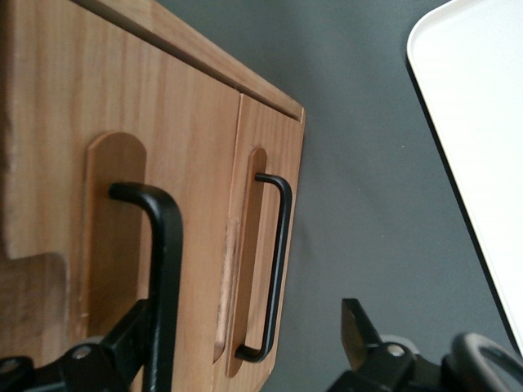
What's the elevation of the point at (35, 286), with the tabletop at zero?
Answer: Its height is 309 mm.
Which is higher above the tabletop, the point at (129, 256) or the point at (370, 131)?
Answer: The point at (129, 256) is higher.
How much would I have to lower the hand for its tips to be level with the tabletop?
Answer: I'd estimate 243 mm.
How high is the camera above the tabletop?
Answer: It's 376 mm up.
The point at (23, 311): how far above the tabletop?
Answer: Its height is 313 mm.
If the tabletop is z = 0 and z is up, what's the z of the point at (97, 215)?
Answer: It's 287 mm up.
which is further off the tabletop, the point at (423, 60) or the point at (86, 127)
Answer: It's the point at (86, 127).
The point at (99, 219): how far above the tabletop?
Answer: It's 286 mm up.
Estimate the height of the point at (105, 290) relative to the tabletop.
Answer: It's 282 mm up.
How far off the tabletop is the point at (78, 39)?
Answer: Its height is 295 mm.
